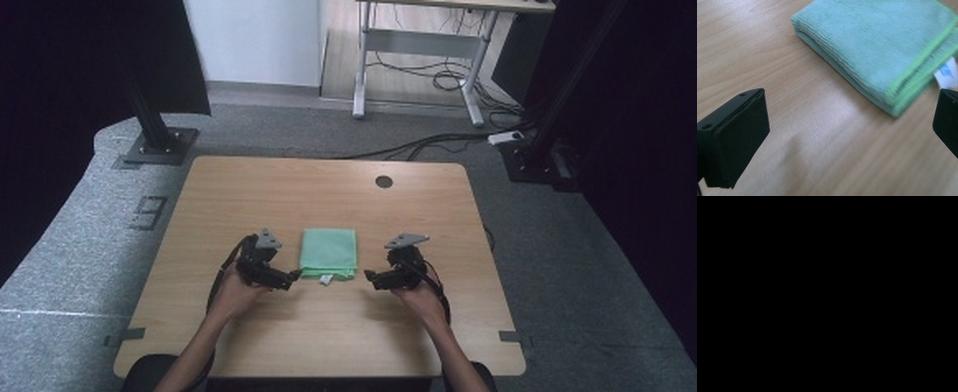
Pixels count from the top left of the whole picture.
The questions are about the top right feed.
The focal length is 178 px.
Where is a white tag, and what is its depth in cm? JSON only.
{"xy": [946, 73], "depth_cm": 14.2}
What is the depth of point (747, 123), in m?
0.074
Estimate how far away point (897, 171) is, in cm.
12.3
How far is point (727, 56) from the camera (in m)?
0.161
